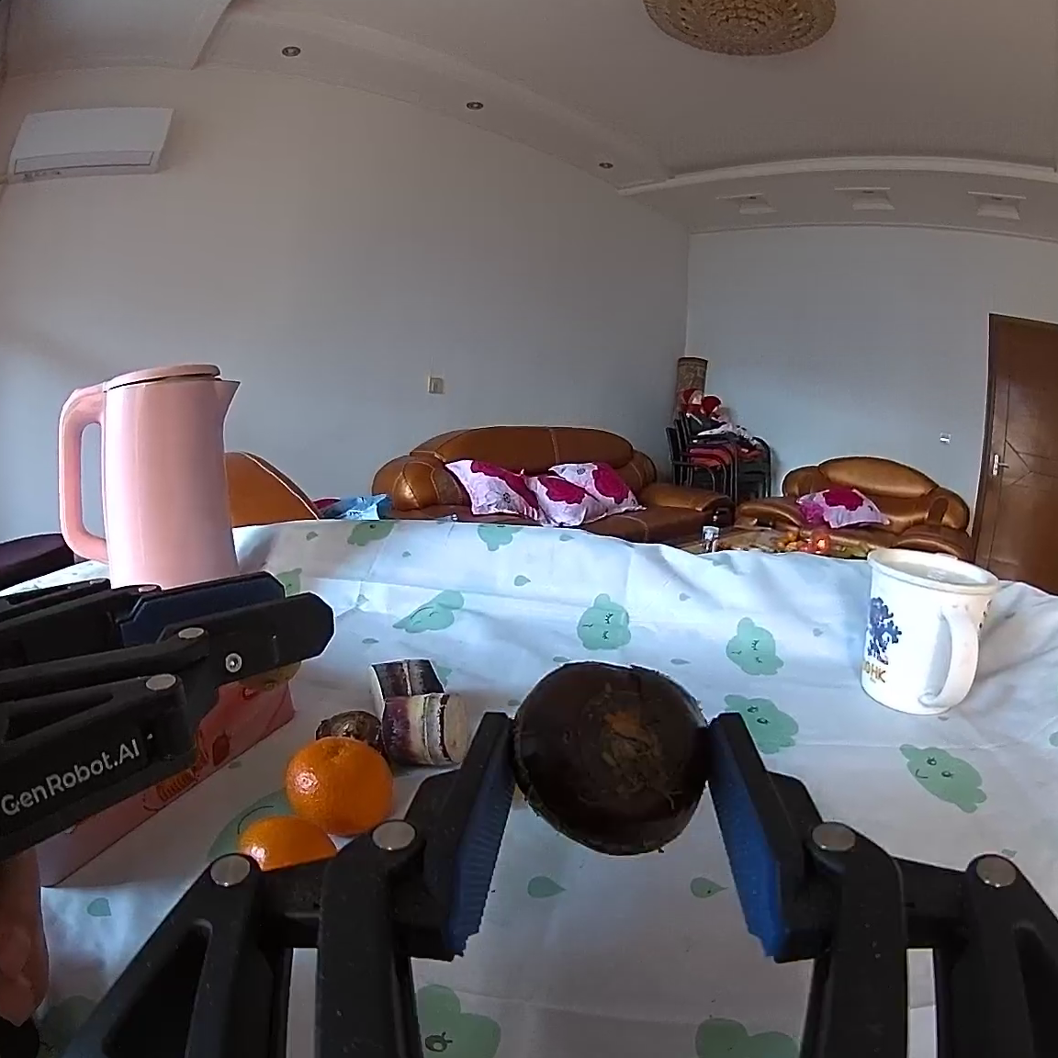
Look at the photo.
1. Is the orange fruit at (338, 781) or the white mug wider in reality?
white mug
2. With the white mug as the reference, is the orange fruit at (338, 781) to its left or right in the image?
left
3. The gripper's maximum opening is 2 cm. Is the dark brown round fruit at (609, 743) narrow enough to go between the fingers? Yes or no?
no
4. If the dark brown round fruit at (609, 743) is the reference, is the orange fruit at (338, 781) farther from the camera or closer?
farther
